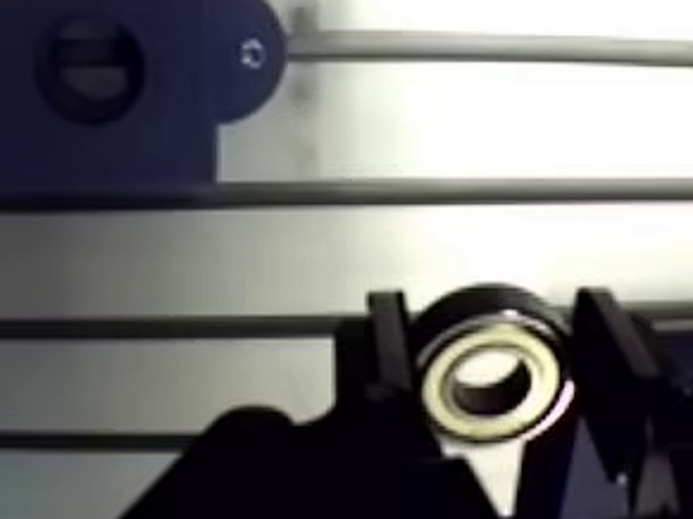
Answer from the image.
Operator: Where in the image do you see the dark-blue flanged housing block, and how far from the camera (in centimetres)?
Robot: (89, 60), 27.1 centimetres
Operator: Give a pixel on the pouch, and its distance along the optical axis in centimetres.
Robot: pouch not found
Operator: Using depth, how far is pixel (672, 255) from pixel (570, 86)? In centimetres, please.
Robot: 8.0
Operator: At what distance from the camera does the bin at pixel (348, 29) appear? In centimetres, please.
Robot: not in the image
